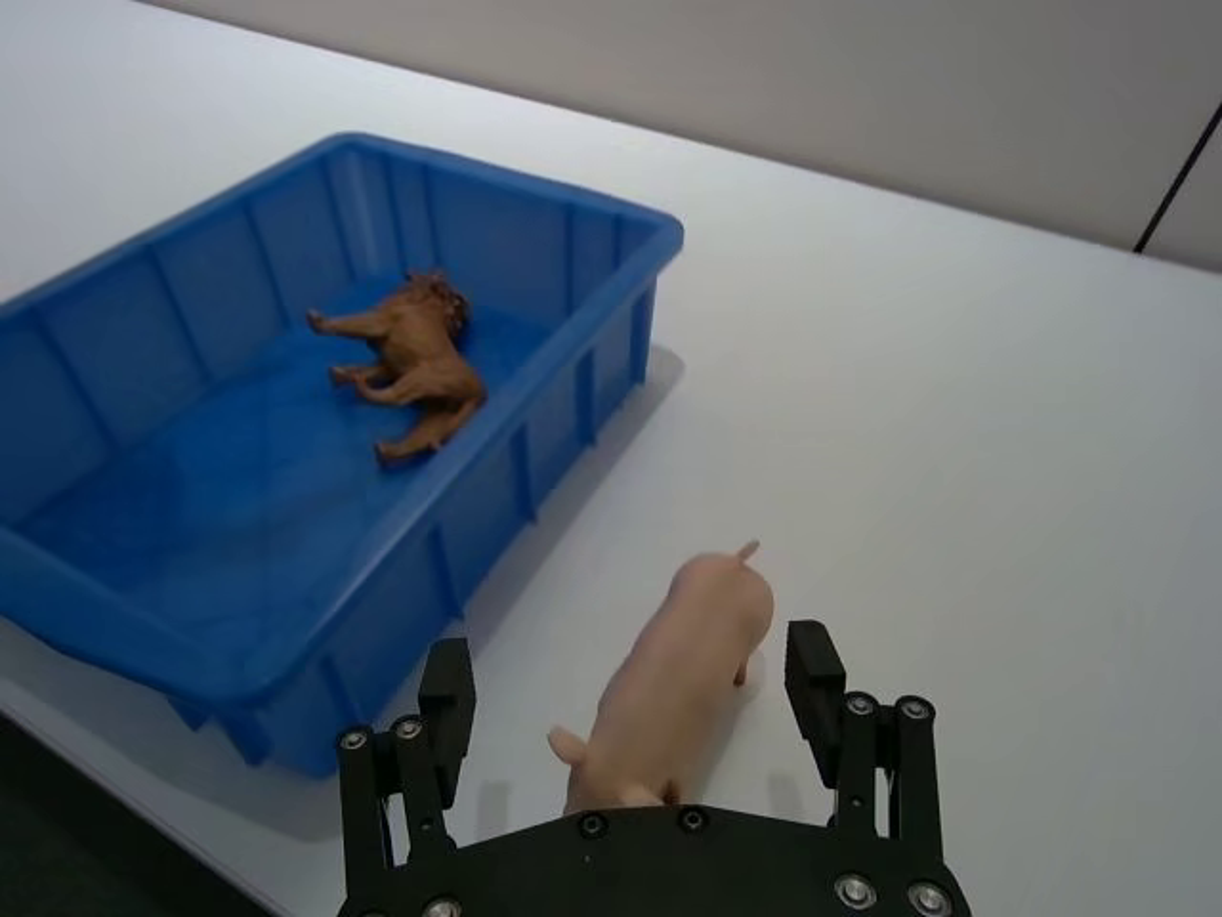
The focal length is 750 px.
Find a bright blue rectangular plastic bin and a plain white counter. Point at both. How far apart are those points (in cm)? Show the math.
Bright blue rectangular plastic bin: pixel (518, 184), depth: about 32.4 cm
Plain white counter: pixel (955, 383), depth: about 35.2 cm
Difference in the image plane: about 21.9 cm
Depth difference = 35.2 - 32.4 = 2.8 cm
Distance = sqrt(difference in the image plane^2 + depth difference^2) = sqrt(21.9^2 + 2.8^2) = 22.1 cm
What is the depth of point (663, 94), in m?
0.527
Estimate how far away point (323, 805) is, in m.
0.209
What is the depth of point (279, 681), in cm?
16.1
